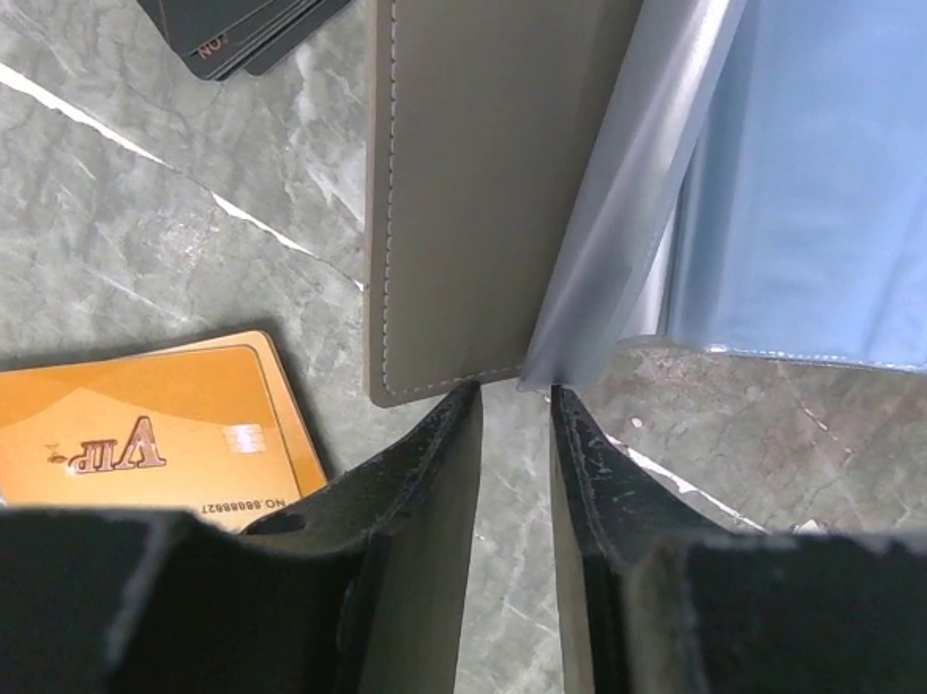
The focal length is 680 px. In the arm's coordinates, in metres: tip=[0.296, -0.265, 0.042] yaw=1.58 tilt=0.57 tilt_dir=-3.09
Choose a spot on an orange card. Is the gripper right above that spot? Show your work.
Orange card: at (133, 432)
Going straight down, the gripper lands at: (517, 387)
Offset right in the image ≈ -0.105 m
Offset up in the image ≈ -0.023 m
Image right, in the arm's axes = (cos(yaw), sin(yaw)) = (cos(1.58), sin(1.58)) = (-0.009, 1.000)
Image up, in the arm's axes = (-sin(yaw), cos(yaw)) = (-1.000, -0.009)
Move = offset right × image right + offset up × image up = -0.105 × (-0.009, 1.000) + (-0.023) × (-1.000, -0.009) = (0.024, -0.105) m
New position = tip + move = (0.296, -0.265) + (0.024, -0.105) = (0.320, -0.370) m
Length of the move = √(0.024² + (-0.105)²) = 0.108 m
Lined up (within 0.02 m)? 0.108 ≥ 0.02, so no
